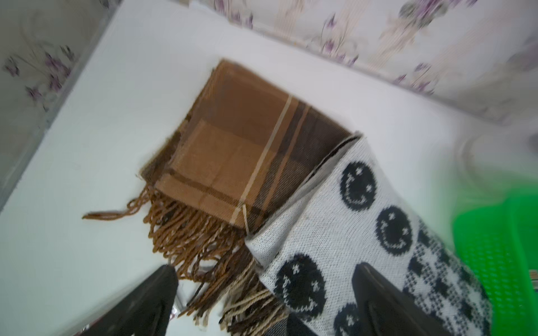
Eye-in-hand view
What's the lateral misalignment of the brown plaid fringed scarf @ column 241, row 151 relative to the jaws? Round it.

4 cm to the left.

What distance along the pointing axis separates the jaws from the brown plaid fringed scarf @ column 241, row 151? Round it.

20 cm.

